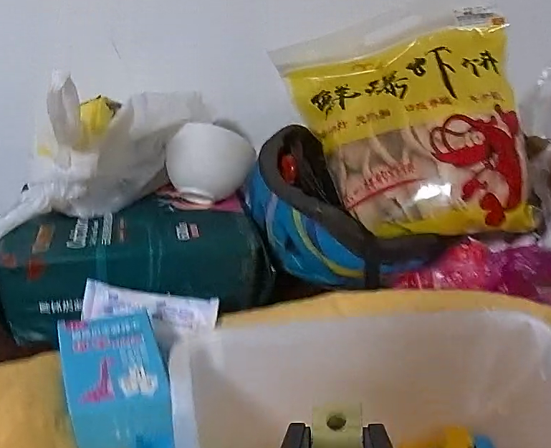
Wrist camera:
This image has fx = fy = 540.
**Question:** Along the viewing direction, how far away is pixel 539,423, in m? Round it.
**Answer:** around 0.34 meters

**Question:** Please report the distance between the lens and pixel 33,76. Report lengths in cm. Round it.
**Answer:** around 56 centimeters

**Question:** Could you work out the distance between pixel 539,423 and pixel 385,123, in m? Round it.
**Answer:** around 0.35 meters

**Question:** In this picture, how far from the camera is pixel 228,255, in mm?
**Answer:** around 504 millimeters

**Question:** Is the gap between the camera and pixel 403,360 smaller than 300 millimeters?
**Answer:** no

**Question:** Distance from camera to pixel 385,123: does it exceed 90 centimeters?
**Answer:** no

